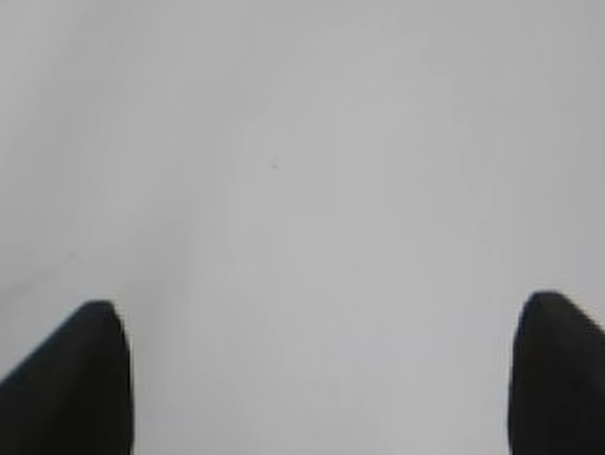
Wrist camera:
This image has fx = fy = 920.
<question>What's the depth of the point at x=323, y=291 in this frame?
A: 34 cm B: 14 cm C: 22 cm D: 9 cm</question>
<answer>A</answer>
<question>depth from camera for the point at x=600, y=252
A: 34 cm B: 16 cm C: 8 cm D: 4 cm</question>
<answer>A</answer>
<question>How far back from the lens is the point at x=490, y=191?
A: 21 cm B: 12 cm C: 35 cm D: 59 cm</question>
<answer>C</answer>
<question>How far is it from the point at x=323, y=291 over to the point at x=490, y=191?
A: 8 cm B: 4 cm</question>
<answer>A</answer>
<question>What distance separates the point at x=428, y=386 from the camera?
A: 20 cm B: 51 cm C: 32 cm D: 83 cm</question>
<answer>C</answer>
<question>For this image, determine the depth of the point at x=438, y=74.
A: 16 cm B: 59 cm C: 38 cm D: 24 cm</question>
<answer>C</answer>
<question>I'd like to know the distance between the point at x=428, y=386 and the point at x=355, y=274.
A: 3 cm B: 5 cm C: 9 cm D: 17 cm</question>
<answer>B</answer>
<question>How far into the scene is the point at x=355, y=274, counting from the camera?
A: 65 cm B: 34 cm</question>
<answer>B</answer>
